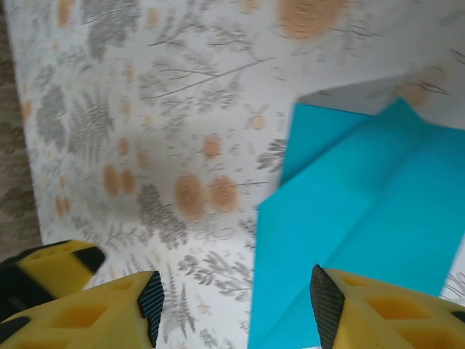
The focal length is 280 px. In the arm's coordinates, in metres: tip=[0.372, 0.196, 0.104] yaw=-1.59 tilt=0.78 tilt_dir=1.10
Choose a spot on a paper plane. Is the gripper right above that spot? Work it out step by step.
Paper plane: at (349, 218)
Spot straight below the gripper: (344, 220)
Gap right in the picture ≈ 0.003 m
Gap up in the picture ≈ 0.002 m
Picture right, in the arm's axes = (cos(yaw), sin(yaw)) = (cos(-1.59), sin(-1.59)) = (-0.019, -1.000)
Picture up, in the arm's axes = (-sin(yaw), cos(yaw)) = (1.000, -0.019)
Move = gap right × picture right + gap up × picture up = 0.003 × (-0.019, -1.000) + 0.002 × (1.000, -0.019) = (0.002, -0.003) m
New position = tip + move = (0.372, 0.196) + (0.002, -0.003) = (0.374, 0.193) m
Length of the move = √(0.002² + (-0.003)²) = 0.004 m
Lined up (within 0.02 m)? 0.004 < 0.02, so yes
